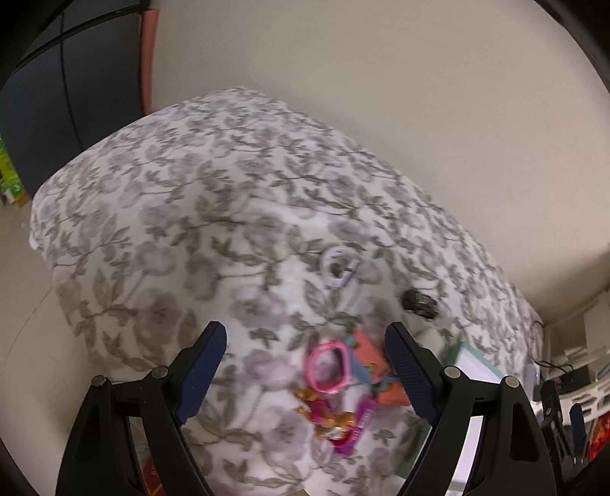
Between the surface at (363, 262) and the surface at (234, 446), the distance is 309 millimeters.
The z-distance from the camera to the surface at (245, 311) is 273 millimeters.
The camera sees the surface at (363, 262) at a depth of 354 millimeters.
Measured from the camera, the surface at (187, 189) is 338 millimeters away.
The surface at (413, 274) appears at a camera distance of 368 millimeters.
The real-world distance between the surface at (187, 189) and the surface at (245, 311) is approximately 226 millimeters.
